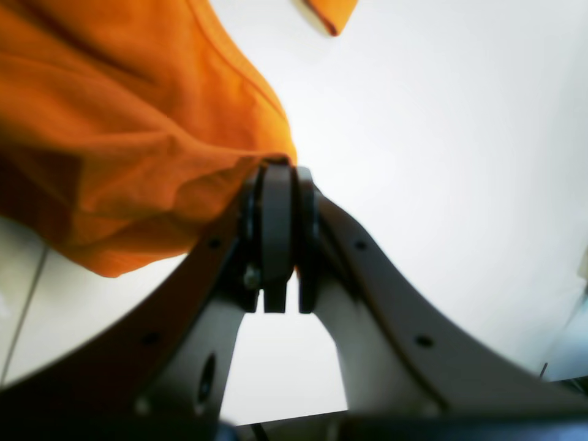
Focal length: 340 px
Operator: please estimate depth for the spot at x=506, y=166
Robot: about 0.298 metres
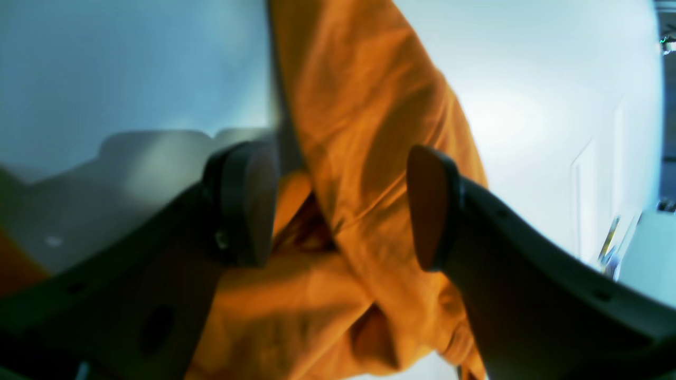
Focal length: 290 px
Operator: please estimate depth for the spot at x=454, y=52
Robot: about 0.209 metres
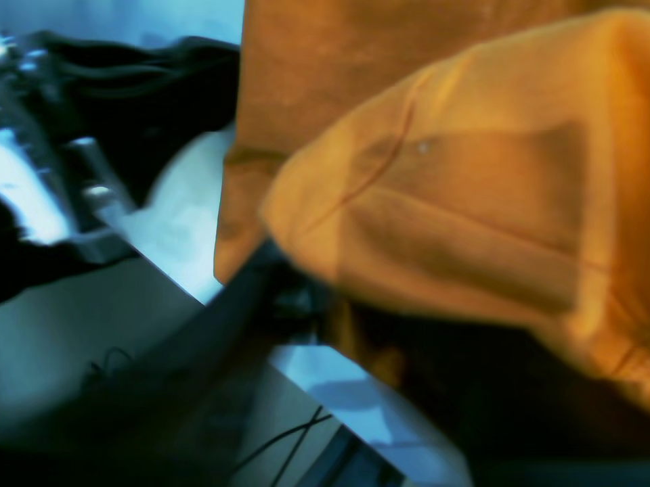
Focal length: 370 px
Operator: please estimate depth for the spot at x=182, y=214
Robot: about 0.261 metres
